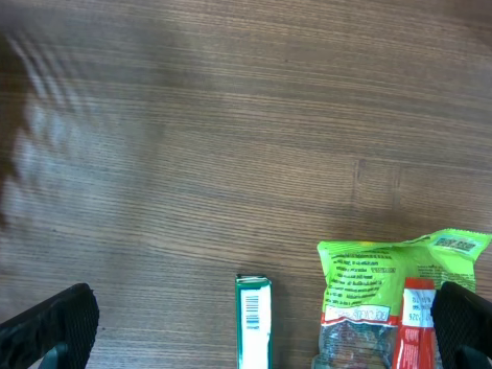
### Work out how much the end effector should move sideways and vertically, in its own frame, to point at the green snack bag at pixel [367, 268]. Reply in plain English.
The in-plane displacement from the gripper axis to the green snack bag at pixel [367, 268] amounts to 7.1 centimeters right and 8.8 centimeters down.

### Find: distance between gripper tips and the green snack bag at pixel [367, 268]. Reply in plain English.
Straight-line range from the fingertips to the green snack bag at pixel [367, 268]: 16.3 centimeters.

